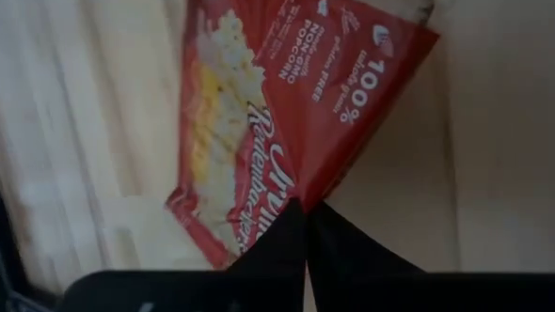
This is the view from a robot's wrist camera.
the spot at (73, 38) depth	22.4 centimeters
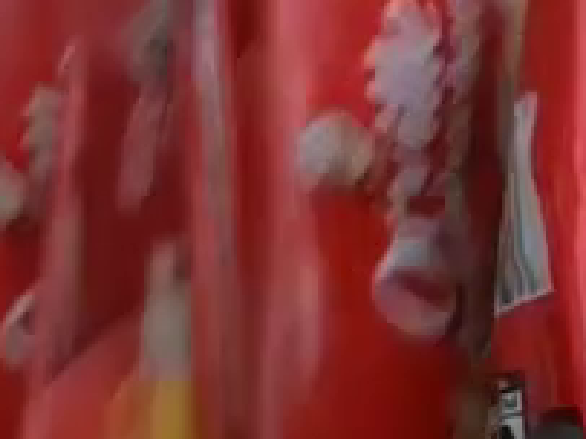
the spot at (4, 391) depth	15.7 centimeters
